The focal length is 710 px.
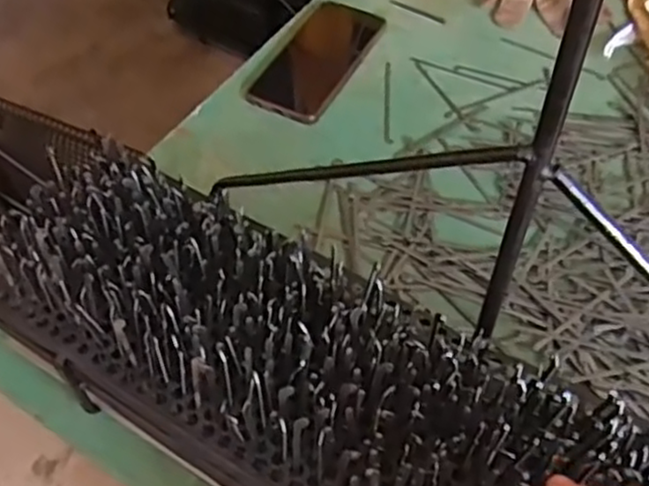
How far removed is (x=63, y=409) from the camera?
492 millimetres

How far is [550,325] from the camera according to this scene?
51.4 cm

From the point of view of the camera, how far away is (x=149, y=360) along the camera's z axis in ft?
1.366

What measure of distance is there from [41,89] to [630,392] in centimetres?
151.1

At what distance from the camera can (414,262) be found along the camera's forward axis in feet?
1.835

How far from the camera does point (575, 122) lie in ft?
2.123

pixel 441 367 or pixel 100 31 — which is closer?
pixel 441 367

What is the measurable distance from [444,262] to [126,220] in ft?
0.820

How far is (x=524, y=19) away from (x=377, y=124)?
0.215 metres

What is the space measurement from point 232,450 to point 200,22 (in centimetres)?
143.6

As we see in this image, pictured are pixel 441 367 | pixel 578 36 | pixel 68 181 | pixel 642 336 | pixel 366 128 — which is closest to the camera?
pixel 578 36

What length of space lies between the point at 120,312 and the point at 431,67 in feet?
1.394

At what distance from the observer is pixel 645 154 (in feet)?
2.033

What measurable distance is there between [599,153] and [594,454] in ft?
1.179

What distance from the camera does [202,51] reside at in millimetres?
1669

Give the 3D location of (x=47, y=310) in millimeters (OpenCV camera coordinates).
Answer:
(-171, 41, 437)

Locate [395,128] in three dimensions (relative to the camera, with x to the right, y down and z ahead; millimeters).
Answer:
(66, -107, 655)

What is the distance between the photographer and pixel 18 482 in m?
1.081

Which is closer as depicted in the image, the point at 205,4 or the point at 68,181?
the point at 68,181

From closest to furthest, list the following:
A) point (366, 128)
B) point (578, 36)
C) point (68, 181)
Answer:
point (578, 36) → point (68, 181) → point (366, 128)

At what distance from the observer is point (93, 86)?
1643 mm

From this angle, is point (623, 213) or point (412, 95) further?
point (412, 95)

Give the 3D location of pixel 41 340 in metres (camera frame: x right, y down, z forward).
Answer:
(-0.174, 0.060, 0.436)
